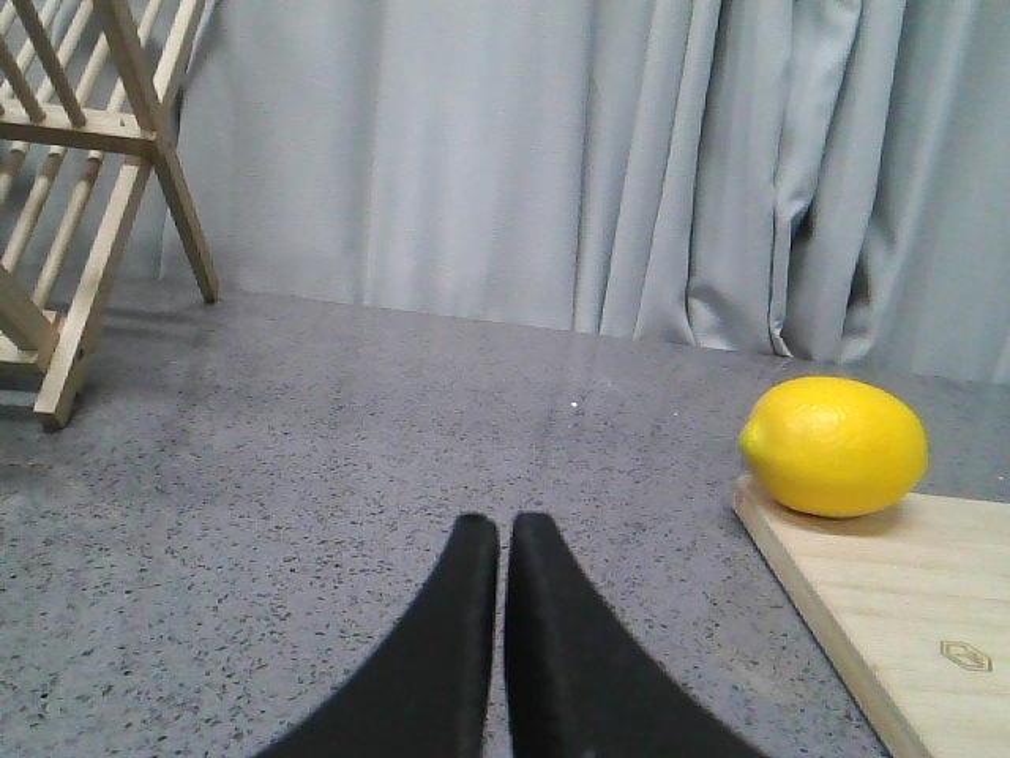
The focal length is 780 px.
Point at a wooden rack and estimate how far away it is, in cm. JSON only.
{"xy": [87, 176], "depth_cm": 48.4}
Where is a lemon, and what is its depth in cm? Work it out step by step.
Position in the image: (835, 447)
Opposite edges: (740, 446), (927, 446)
Apparent size = 927 - 740 = 187 px
Physical size ≈ 8.3 cm
Distance from the camera = focal length × physical size / apparent size = 780 × 8.3 / 187 = 34.6 cm
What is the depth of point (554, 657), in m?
0.08
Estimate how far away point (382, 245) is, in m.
0.72
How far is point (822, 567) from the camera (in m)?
0.33
